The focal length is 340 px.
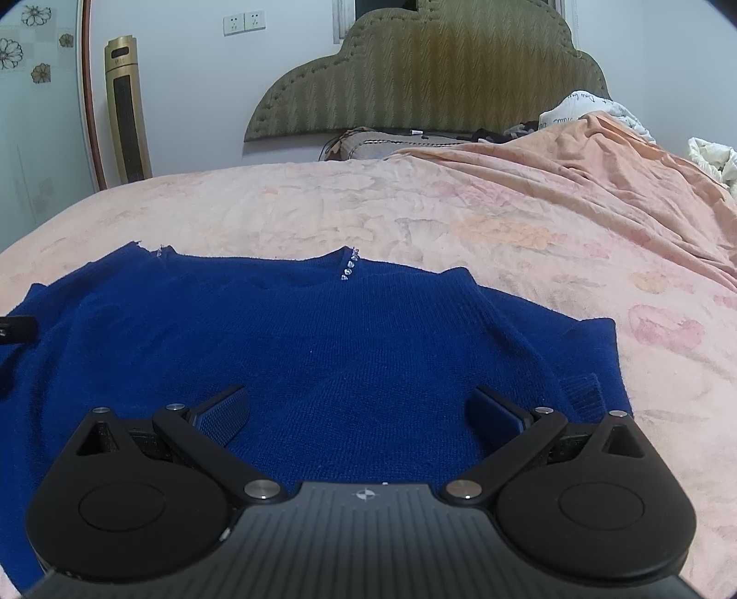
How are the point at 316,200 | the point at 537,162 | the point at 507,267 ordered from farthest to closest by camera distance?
the point at 537,162, the point at 316,200, the point at 507,267

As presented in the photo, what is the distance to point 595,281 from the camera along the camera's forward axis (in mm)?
225

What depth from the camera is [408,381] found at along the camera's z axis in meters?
0.149

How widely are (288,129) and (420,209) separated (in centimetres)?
107.9

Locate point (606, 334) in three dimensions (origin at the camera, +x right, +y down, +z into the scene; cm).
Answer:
(13.6, 1.4, 15.8)

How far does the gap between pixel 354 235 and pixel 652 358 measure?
0.254 meters

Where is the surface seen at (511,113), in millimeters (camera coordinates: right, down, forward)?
(641, -856, 1230)

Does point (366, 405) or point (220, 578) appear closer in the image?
point (220, 578)

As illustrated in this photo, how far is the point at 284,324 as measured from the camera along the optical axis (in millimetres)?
185

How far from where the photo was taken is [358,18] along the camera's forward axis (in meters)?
0.994

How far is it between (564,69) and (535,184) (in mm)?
1368

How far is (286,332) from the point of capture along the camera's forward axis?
0.179 metres

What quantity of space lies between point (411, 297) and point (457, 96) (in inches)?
52.96

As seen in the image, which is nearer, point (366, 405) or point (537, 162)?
point (366, 405)

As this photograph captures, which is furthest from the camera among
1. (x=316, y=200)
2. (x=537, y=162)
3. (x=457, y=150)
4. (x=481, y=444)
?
(x=457, y=150)

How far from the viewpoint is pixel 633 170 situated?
413 mm

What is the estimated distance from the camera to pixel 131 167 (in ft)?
3.129

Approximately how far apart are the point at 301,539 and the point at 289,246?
0.261 m

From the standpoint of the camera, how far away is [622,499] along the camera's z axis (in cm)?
4.4

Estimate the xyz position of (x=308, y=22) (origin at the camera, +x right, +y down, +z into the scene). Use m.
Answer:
(-0.214, -1.104, 0.971)

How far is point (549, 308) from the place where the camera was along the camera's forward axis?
0.651 ft

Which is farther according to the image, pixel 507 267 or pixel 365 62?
pixel 365 62

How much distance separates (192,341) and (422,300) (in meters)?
0.130
